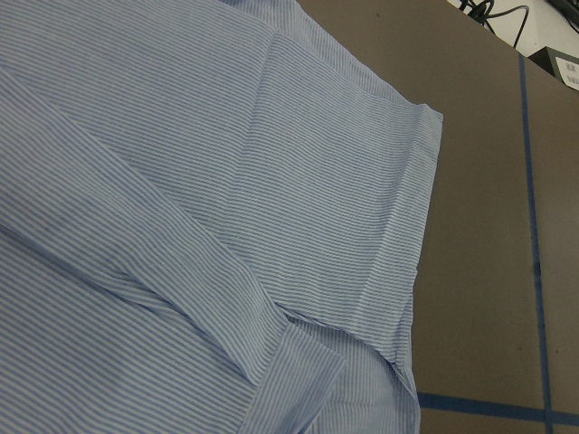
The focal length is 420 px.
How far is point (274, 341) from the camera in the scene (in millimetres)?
250

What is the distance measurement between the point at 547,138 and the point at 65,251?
465 mm

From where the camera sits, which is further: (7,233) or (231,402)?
(231,402)

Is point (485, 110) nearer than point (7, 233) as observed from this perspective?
No

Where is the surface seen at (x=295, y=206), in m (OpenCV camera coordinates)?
(0.004, -0.009, 0.278)

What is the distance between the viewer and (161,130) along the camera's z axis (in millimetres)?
250

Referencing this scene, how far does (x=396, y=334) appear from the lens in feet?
0.934

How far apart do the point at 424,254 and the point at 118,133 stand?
0.231 meters

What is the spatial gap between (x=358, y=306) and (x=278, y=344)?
2.43 inches

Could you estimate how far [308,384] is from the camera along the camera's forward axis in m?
0.251

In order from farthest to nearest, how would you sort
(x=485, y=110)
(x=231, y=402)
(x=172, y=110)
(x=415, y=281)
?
(x=485, y=110), (x=415, y=281), (x=172, y=110), (x=231, y=402)

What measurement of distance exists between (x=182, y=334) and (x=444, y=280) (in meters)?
0.205

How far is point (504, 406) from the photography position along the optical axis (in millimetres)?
322

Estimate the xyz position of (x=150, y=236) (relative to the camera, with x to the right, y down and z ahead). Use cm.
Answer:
(-7.7, 0.9, 23.3)

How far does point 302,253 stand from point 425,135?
0.537ft

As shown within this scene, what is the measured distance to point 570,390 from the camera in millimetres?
361

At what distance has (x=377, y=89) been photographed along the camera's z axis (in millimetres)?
345

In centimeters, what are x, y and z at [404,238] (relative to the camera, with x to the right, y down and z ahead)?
(8.5, 1.4, 31.2)

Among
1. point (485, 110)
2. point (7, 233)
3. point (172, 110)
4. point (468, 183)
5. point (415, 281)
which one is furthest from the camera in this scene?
point (485, 110)

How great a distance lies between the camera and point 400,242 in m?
0.309

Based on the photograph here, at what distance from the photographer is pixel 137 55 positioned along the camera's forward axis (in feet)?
0.834

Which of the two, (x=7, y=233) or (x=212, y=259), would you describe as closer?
(x=7, y=233)

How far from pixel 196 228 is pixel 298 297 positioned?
2.96 inches
